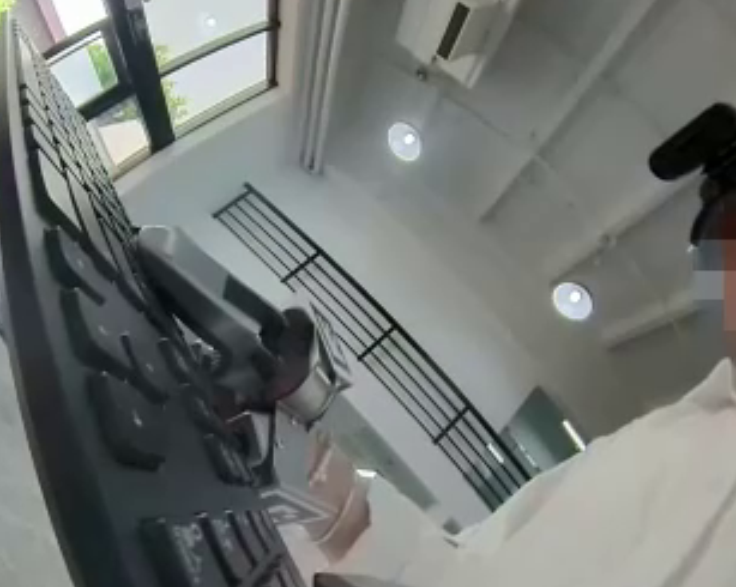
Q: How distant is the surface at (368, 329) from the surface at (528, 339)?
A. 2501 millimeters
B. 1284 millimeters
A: A. 2501 millimeters
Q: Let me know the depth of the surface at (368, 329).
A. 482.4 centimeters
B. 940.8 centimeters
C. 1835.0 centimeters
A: A. 482.4 centimeters
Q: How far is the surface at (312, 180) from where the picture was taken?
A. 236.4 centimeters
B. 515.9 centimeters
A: B. 515.9 centimeters
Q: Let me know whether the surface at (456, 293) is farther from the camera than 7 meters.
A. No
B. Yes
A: A. No
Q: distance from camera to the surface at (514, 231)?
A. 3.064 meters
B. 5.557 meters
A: B. 5.557 meters
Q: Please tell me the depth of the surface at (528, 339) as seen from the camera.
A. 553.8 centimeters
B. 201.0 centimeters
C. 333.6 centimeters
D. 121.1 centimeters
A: A. 553.8 centimeters
